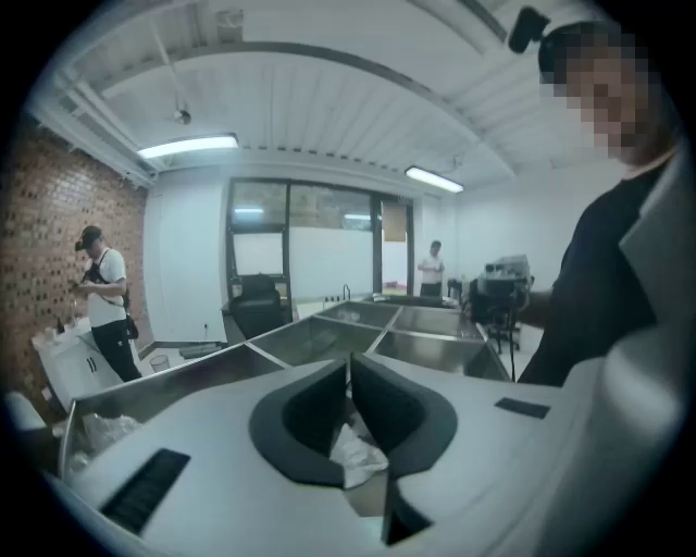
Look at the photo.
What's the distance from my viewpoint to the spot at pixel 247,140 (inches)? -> 61.5 in
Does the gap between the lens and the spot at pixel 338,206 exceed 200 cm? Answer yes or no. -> yes
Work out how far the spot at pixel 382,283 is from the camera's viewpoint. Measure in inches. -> 127.8 in
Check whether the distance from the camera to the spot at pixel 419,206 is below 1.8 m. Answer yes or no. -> no
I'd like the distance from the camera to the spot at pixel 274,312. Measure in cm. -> 133.1 cm
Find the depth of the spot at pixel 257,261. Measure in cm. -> 238.2 cm
